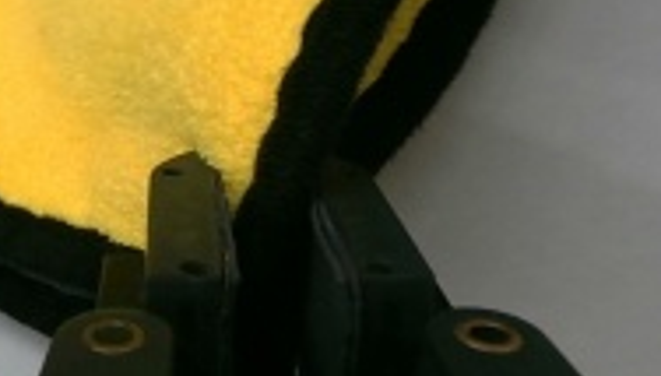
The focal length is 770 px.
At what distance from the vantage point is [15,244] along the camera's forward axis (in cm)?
14.3

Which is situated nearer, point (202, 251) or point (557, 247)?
point (202, 251)

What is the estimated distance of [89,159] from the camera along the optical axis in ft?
0.474

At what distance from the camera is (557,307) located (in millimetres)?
127

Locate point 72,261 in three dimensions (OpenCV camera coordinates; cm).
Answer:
(-4.6, 1.3, 13.1)

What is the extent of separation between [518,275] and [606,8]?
0.168 ft

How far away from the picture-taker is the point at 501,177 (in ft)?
0.452

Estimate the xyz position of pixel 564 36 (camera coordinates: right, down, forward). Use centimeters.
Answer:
(4.0, -2.7, 14.5)

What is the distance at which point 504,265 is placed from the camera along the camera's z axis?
0.132m

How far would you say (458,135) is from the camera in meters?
0.143

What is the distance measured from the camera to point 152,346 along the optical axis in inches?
2.64

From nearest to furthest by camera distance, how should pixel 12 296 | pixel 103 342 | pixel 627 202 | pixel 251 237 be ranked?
pixel 103 342, pixel 251 237, pixel 627 202, pixel 12 296

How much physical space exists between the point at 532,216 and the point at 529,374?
0.069 m

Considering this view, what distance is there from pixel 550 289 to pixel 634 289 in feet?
0.038

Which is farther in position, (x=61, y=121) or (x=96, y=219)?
(x=61, y=121)

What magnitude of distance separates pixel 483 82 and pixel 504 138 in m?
0.012

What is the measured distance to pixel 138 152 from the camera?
137 millimetres

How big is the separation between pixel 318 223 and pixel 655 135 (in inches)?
2.75

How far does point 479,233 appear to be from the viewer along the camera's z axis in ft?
0.443

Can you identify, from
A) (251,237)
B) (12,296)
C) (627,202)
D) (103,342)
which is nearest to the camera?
(103,342)

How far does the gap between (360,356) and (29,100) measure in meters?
0.114

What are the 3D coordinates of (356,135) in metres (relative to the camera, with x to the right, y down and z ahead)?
(0.004, -0.009, 0.136)

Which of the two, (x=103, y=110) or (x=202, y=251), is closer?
(x=202, y=251)
